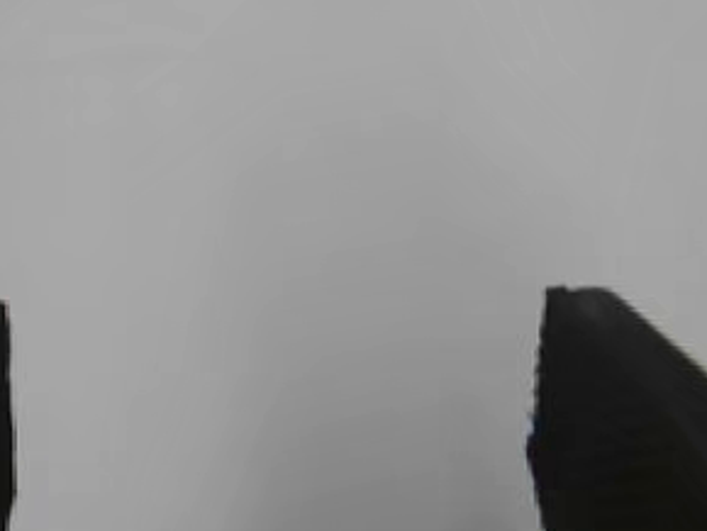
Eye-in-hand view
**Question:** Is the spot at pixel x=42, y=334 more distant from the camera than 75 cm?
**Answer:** no

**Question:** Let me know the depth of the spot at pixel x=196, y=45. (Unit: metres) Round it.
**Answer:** Maybe 0.44 m.

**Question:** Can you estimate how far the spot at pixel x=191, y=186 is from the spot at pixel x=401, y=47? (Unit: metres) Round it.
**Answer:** Straight line: 0.10 m.

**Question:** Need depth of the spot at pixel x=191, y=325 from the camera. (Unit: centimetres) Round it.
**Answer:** 38 cm, roughly.

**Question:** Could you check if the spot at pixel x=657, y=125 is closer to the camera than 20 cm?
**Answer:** no

